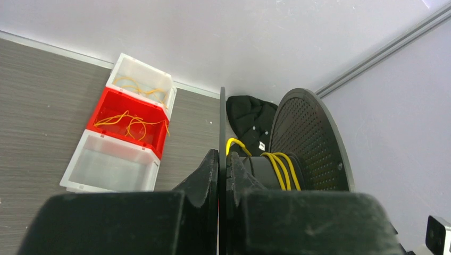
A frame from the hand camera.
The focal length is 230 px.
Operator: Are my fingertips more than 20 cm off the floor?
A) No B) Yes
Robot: B) Yes
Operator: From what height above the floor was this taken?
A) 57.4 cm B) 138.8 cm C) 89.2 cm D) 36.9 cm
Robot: A) 57.4 cm
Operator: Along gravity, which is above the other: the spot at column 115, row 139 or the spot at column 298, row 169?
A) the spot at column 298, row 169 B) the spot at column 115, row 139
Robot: A) the spot at column 298, row 169
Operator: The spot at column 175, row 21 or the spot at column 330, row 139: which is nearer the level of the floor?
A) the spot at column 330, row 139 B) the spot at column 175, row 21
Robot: B) the spot at column 175, row 21
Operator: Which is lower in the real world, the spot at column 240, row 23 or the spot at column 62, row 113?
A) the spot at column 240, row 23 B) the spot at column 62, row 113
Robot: B) the spot at column 62, row 113
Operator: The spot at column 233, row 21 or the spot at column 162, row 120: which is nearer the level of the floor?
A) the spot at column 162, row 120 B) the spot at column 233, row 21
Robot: A) the spot at column 162, row 120
